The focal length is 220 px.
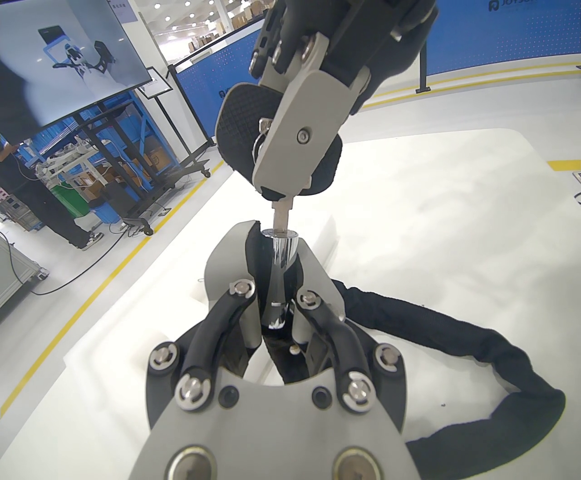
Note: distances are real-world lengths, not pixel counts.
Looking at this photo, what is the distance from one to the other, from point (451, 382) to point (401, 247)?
14.6cm

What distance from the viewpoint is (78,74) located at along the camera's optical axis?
156.8 centimetres

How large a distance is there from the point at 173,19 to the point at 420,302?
416.9cm

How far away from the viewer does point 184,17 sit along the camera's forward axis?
104.31 inches

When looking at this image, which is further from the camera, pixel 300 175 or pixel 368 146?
pixel 368 146

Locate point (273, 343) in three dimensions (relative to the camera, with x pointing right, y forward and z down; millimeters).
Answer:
(-2, 106, 49)

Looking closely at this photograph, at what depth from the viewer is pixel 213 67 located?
265.4 cm

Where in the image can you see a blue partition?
(499, 37)

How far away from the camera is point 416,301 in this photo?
8.18 inches

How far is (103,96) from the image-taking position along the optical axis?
173.6cm

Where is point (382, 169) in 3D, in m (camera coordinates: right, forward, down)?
(0.190, 0.387, -0.135)

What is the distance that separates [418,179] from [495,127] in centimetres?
172.6

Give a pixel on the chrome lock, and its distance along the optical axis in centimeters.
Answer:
(286,261), 10.1 centimeters

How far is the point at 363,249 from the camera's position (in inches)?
10.79

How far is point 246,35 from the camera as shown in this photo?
2301mm

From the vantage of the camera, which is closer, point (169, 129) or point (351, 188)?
point (351, 188)

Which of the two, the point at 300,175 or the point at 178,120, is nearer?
the point at 300,175

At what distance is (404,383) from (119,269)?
208.5cm

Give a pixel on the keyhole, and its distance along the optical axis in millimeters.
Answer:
(282, 233), 105 millimeters

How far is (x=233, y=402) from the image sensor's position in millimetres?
60
